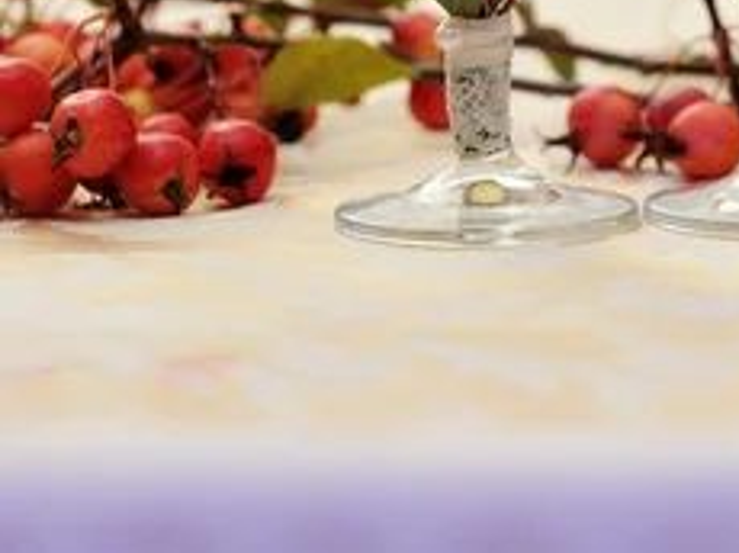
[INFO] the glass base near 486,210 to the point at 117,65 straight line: 11.3 cm
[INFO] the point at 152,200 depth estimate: 75.8 cm
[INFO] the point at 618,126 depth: 81.6 cm
